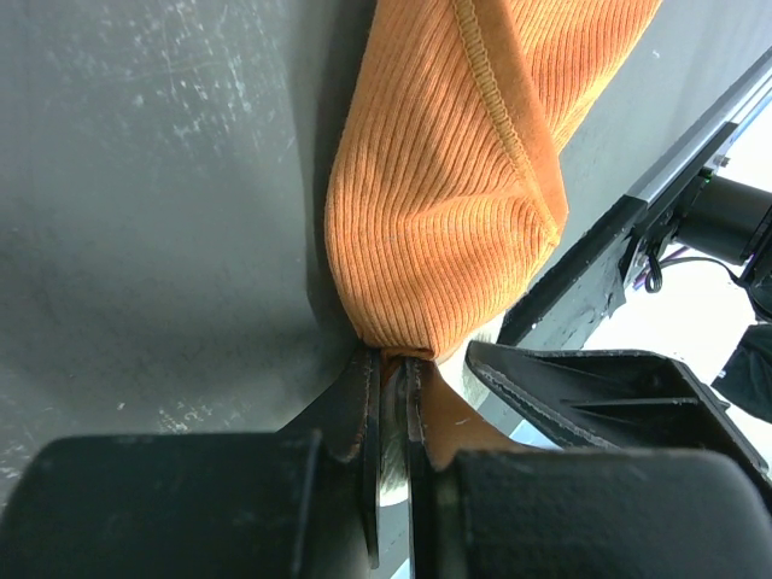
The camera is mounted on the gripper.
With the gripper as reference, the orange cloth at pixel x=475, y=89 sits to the right.
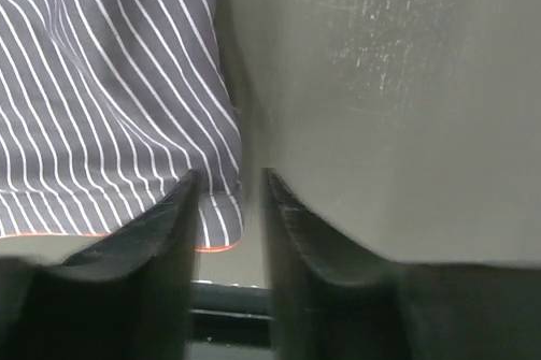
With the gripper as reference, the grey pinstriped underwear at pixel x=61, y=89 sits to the left.
